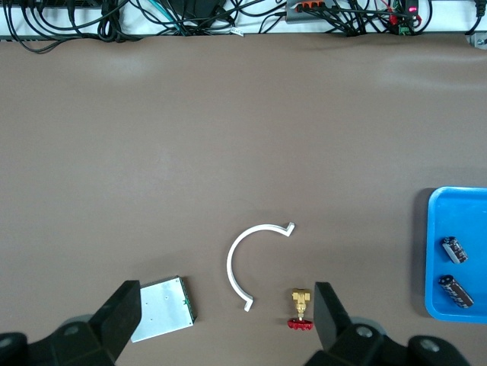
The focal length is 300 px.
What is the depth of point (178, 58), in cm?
63.3
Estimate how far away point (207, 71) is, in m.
0.629
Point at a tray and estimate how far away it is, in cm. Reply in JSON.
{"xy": [449, 210], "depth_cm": 60.0}
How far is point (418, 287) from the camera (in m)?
0.601
